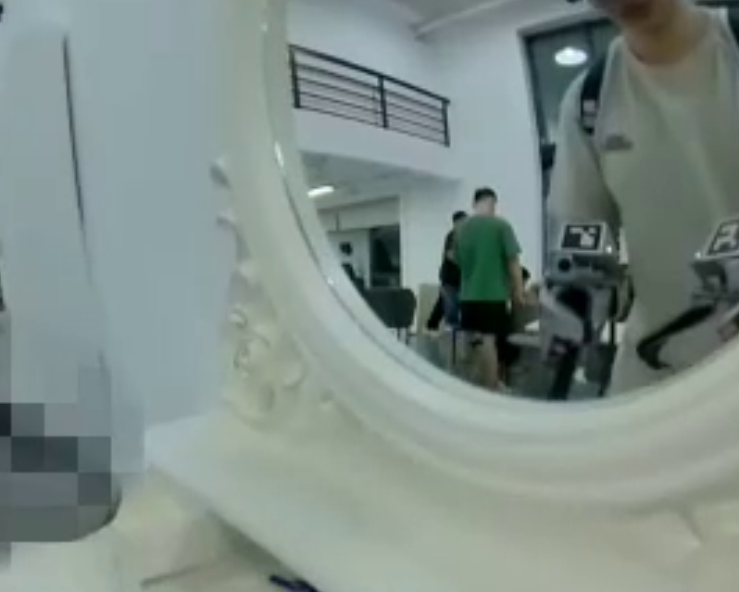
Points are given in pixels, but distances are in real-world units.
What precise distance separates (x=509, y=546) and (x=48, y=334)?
123.9 centimetres

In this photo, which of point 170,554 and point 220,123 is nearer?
point 170,554

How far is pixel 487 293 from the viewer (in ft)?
12.145

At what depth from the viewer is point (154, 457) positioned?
1.293 ft

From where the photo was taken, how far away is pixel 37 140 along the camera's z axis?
3.127 feet

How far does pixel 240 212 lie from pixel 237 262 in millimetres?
59

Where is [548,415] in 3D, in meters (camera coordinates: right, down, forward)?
(0.115, 0.069, 0.270)

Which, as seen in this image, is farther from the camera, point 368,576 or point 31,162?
point 31,162

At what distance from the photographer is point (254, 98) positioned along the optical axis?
1.436 feet

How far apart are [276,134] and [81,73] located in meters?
0.907

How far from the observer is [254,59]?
43.4cm

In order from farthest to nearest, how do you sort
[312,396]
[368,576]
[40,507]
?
[312,396], [368,576], [40,507]

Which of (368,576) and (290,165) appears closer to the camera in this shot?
(368,576)

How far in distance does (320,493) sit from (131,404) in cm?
82.6

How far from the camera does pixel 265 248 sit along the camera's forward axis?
427 millimetres

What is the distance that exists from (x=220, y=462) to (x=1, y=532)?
1.103 feet

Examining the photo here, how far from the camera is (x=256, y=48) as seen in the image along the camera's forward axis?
1.425 feet

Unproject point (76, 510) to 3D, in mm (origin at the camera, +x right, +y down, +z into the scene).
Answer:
(-89, 67, 98)

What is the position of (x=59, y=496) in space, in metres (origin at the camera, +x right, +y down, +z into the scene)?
(-0.092, 0.060, 0.094)

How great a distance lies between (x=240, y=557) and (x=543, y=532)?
0.279 meters

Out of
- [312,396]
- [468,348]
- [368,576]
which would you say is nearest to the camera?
[368,576]

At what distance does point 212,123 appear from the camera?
0.487m

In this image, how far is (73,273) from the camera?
3.387ft
